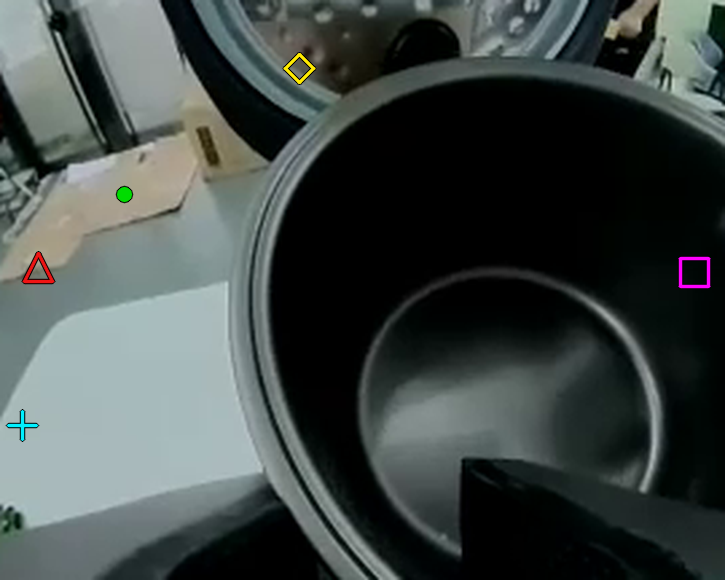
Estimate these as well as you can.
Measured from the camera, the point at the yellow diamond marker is 197 millimetres away.
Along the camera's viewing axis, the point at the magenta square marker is 149 millimetres out.
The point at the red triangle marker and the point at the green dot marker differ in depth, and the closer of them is the point at the red triangle marker.
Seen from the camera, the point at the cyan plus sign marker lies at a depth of 379 millimetres.
